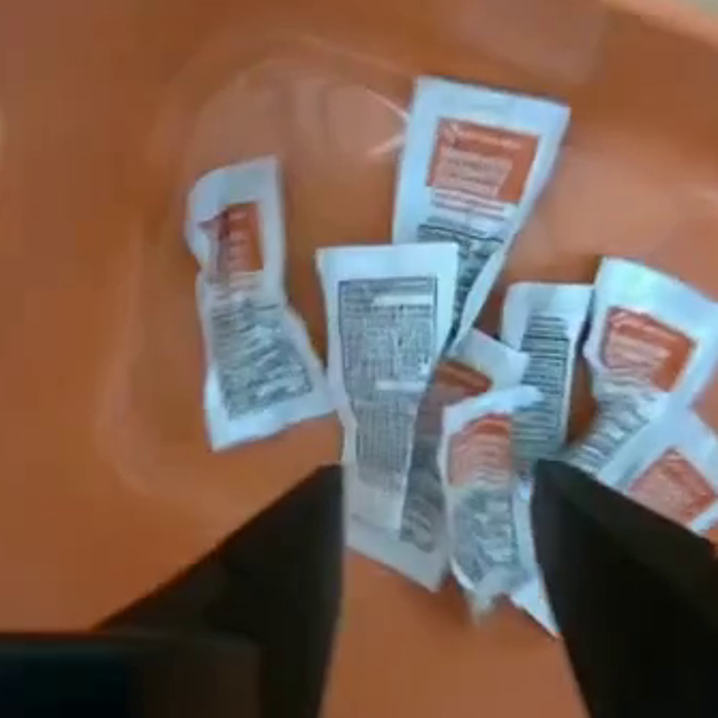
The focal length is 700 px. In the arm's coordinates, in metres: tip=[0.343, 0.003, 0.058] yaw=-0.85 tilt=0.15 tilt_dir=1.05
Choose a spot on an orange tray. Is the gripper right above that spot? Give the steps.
Orange tray: at (5, 519)
Where the gripper would land: (426, 399)
Offset right in the picture ≈ -0.082 m
Offset up in the picture ≈ -0.016 m
Picture right, in the arm's axes = (cos(yaw), sin(yaw)) = (cos(-0.85), sin(-0.85)) = (0.660, -0.751)
Picture up, in the arm's axes = (-sin(yaw), cos(yaw)) = (0.751, 0.660)
Move = offset right × picture right + offset up × picture up = -0.082 × (0.660, -0.751) + (-0.016) × (0.751, 0.660) = (-0.066, 0.051) m
New position = tip + move = (0.343, 0.003) + (-0.066, 0.051) = (0.277, 0.054) m
Distance to move = √((-0.066)² + 0.051²) = 0.083 m
Lined up (within 0.02 m)? 0.083 ≥ 0.02, so no
